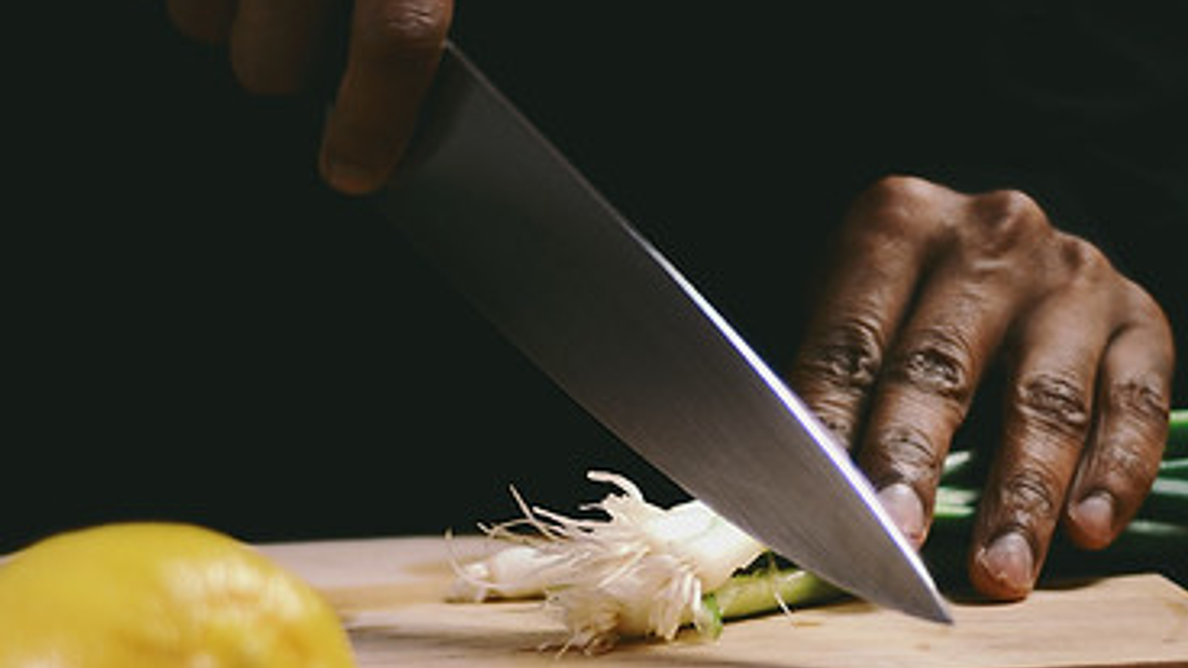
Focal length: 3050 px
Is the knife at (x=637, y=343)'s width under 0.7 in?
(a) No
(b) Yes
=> (a) No
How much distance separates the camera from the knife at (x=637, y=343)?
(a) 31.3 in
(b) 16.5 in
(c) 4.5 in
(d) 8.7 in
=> (a) 31.3 in
